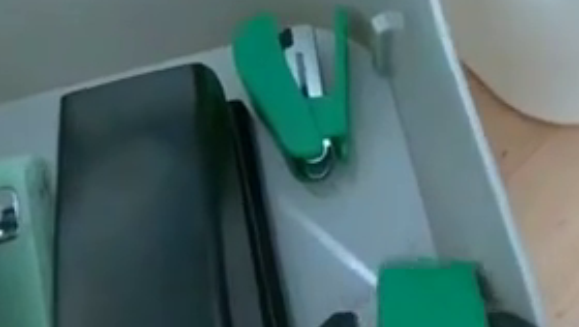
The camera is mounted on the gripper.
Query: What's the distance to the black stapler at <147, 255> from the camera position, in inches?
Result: 4.5 in or so.
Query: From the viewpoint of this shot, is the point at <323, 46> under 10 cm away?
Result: no
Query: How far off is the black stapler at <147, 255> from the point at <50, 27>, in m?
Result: It comes to 0.068 m.
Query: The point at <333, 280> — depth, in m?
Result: Estimated at 0.155 m.
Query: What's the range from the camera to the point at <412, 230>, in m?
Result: It's roughly 0.156 m from the lens.
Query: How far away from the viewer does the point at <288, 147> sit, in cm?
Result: Roughly 14.9 cm from the viewpoint.
